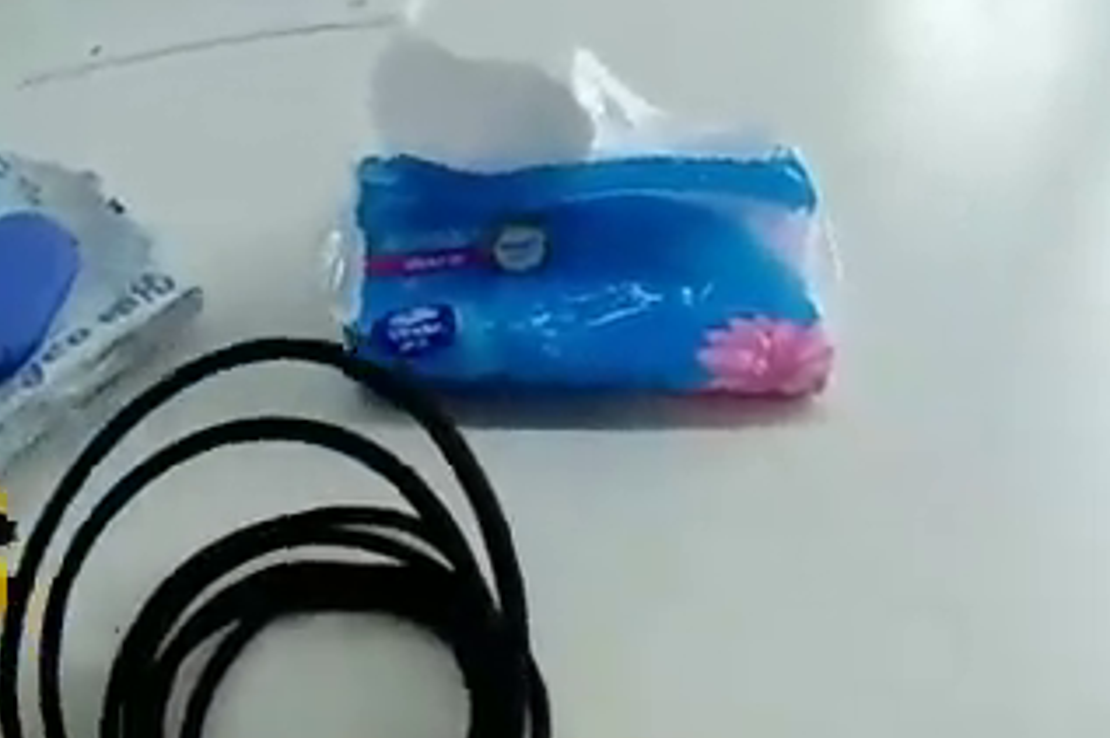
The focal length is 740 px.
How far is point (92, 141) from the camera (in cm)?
34.8
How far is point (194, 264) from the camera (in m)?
0.264
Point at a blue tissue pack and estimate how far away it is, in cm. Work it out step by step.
Pixel: (590, 260)
Endpoints: (590, 155), (590, 393)
Span in the image = 393 − 155 = 238 px
Physical span ≈ 6.5 cm
Depth = focal length × physical span / span in the image = 740 × 6.5 / 238 = 20.2 cm
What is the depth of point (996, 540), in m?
0.166
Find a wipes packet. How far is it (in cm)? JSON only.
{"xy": [5, 309], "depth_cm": 24.3}
